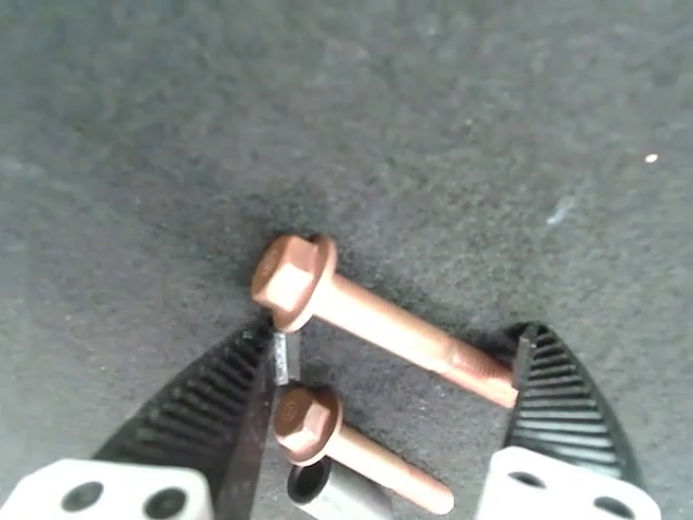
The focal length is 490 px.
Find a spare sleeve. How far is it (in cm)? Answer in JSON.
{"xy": [325, 493], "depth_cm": 15.3}
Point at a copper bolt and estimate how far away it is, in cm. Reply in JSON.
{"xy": [367, 315], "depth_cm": 11.4}
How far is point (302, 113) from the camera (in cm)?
10.3
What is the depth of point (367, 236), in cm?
11.7
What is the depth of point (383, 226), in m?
0.115
